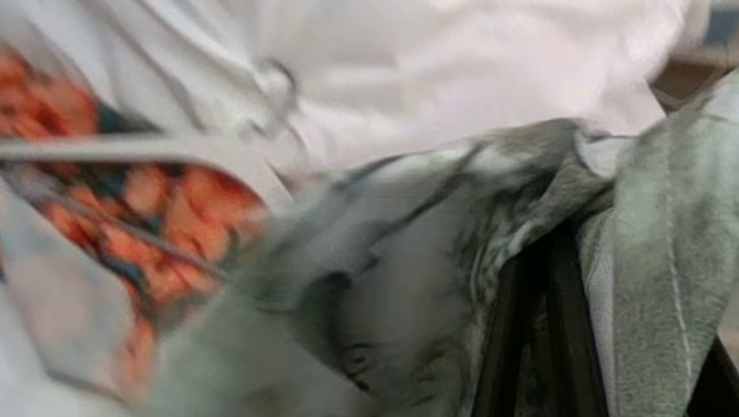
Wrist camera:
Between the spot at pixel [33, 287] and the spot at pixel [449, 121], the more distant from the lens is the spot at pixel [449, 121].
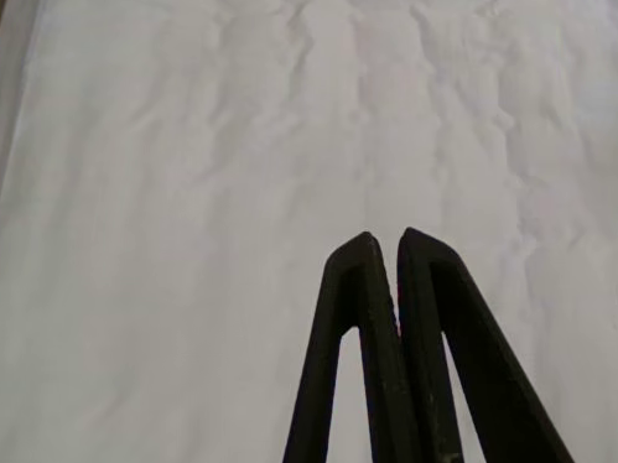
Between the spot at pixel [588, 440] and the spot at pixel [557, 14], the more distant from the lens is the spot at pixel [557, 14].
